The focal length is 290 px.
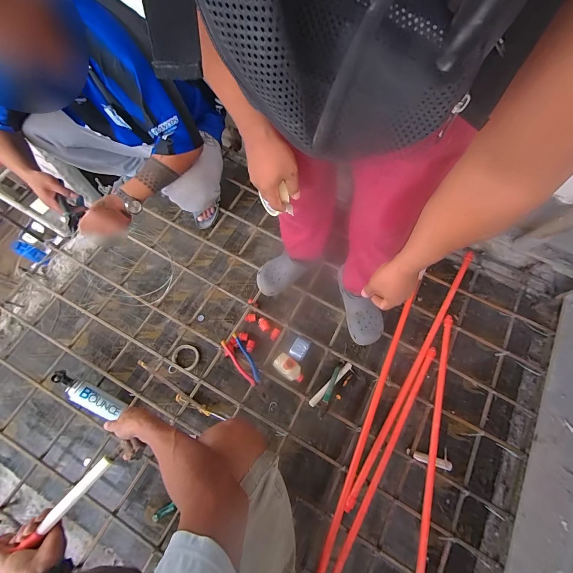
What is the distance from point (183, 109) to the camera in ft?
2.522

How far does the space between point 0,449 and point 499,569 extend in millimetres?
1589

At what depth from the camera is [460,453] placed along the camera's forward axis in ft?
3.256

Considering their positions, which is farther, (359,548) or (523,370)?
(523,370)

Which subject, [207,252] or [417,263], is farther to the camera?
[207,252]

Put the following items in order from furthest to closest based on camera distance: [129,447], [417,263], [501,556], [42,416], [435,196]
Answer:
[42,416], [501,556], [129,447], [417,263], [435,196]

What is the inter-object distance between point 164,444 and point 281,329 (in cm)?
60.9

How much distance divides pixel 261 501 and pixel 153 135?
0.857 metres

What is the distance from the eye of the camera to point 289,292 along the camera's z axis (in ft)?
3.842

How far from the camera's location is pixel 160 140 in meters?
0.748

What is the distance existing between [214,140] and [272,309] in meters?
0.620

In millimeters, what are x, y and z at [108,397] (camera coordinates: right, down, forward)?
(-587, 367, 973)

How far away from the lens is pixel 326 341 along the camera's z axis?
1.078m

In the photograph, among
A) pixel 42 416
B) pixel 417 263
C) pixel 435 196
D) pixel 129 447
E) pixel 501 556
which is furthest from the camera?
pixel 42 416

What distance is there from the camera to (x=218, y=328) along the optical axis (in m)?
1.095

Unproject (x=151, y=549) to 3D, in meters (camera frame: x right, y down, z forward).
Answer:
(-0.390, 0.759, 0.848)

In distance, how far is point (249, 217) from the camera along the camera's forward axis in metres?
1.248

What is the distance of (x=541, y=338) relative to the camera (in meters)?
1.145

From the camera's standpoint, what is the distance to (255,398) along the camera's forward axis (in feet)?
3.362

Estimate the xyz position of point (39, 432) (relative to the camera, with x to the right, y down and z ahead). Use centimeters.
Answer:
(-85.5, 50.3, 101.8)

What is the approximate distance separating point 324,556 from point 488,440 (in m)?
0.664

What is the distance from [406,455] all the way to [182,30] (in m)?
1.137
